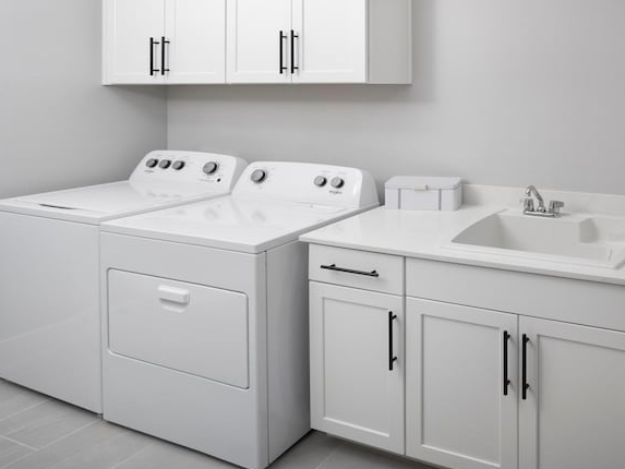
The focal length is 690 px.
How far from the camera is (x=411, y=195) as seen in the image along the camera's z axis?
260 cm

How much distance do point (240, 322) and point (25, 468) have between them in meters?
0.86

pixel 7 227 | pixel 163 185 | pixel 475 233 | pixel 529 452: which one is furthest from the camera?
pixel 163 185

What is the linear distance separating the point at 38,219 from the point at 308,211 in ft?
3.37

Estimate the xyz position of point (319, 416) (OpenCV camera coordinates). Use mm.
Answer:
(22, 605, 2296)

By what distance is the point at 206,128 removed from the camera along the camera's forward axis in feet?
11.1

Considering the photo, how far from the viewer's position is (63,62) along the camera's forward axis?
303 centimetres

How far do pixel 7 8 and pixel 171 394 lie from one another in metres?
1.70

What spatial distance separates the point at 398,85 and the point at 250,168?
724 mm

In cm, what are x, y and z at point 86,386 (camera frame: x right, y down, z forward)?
(-85, 57, 258)

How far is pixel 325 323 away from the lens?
2.23 m

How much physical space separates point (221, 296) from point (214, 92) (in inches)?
57.9

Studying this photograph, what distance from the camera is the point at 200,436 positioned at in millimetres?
2299

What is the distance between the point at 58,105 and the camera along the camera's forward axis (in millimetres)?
3025

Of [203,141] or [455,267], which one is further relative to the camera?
[203,141]

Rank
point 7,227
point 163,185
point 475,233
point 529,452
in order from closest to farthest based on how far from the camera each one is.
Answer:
point 529,452 → point 475,233 → point 7,227 → point 163,185

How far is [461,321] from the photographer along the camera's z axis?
1976 millimetres

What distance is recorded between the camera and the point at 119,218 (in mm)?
2487

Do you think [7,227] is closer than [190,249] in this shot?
No

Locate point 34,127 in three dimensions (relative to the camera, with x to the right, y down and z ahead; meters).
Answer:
(-1.19, -0.46, 2.94)

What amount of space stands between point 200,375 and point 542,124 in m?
1.51

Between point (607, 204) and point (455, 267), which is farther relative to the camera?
point (607, 204)

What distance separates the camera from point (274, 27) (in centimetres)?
270
